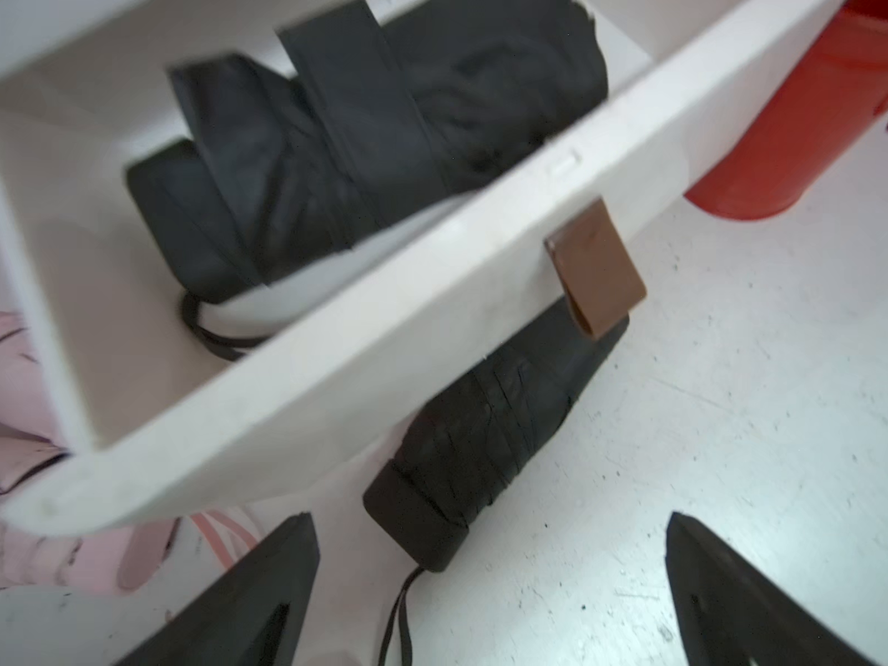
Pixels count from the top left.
How far is it from the fingertips to the loose black umbrella at [483, 426], in mm?
Answer:
86mm
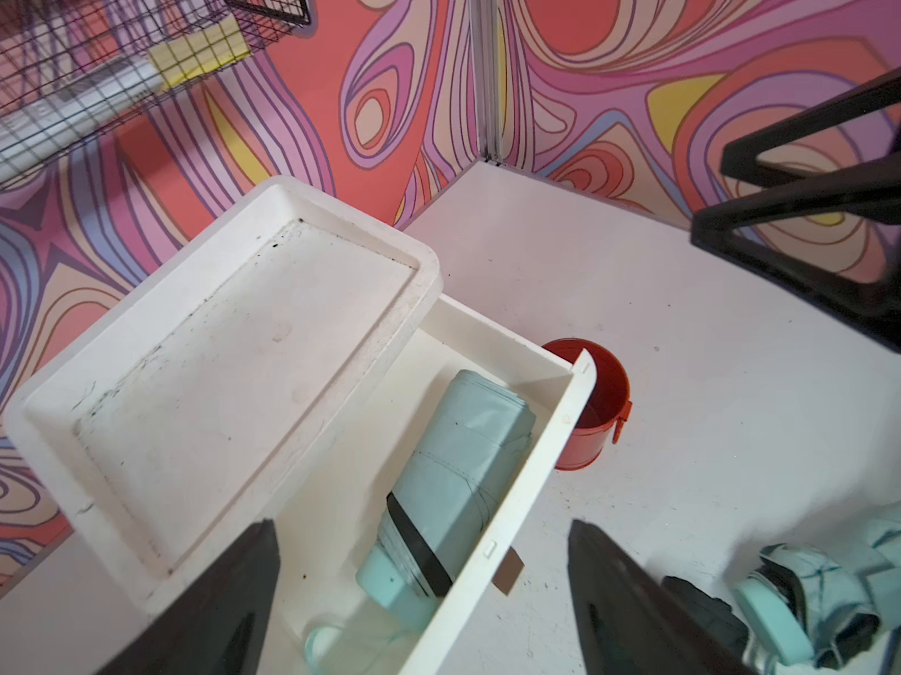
How far is it from the fingertips to the mint umbrella at [452, 467], in mm?
Answer:
167mm
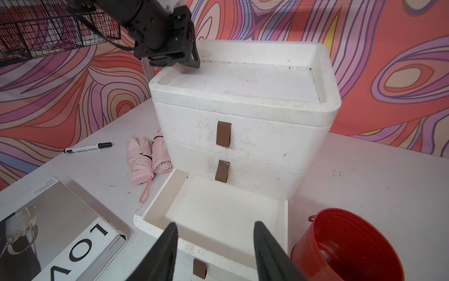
How far is it from the fingertips to the folded pink umbrella at [142, 161], in mm?
Answer:
396mm
